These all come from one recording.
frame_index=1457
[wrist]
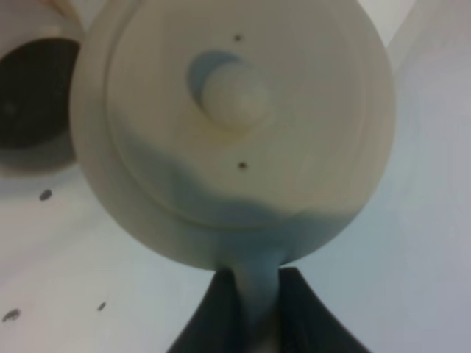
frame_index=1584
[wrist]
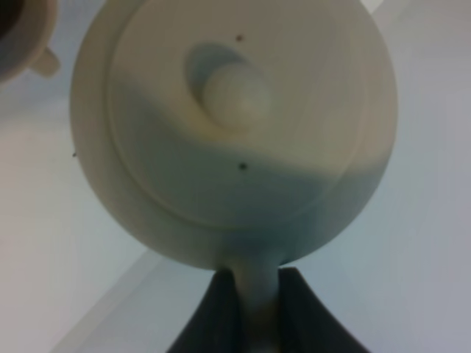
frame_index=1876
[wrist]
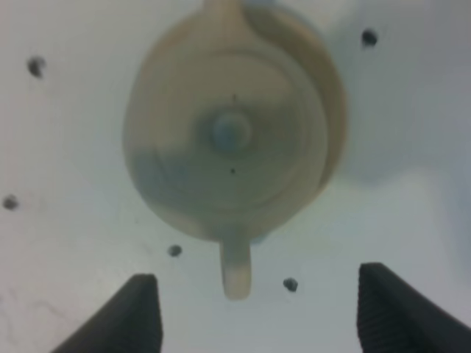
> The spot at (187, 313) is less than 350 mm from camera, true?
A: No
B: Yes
B: Yes
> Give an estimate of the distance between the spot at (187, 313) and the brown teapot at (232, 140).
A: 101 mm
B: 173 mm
A: 101 mm
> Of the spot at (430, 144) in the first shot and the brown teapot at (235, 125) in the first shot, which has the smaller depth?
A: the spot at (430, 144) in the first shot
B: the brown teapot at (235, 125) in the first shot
B: the brown teapot at (235, 125) in the first shot
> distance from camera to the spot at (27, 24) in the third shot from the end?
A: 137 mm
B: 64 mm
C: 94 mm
A: 137 mm
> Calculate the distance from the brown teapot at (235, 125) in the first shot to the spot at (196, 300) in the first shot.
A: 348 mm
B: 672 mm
A: 348 mm
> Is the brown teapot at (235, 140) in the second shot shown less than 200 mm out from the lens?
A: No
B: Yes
B: Yes
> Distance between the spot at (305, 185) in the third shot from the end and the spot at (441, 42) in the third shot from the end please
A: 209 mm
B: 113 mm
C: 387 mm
C: 387 mm
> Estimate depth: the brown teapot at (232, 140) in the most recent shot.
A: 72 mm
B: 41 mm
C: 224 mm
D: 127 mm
C: 224 mm
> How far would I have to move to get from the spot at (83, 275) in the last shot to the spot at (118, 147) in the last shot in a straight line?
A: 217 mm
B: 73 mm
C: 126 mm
B: 73 mm
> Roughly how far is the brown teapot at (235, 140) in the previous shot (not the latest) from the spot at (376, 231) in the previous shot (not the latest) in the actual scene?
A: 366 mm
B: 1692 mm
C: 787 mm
A: 366 mm
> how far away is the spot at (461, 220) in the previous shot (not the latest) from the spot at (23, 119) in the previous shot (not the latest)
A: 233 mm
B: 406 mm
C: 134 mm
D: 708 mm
B: 406 mm
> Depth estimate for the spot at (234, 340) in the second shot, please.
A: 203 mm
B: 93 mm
B: 93 mm
